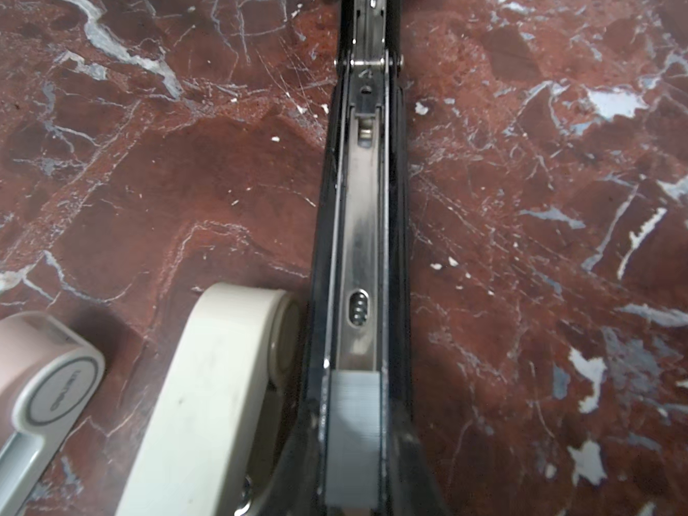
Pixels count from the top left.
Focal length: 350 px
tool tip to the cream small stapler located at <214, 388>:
3 centimetres.
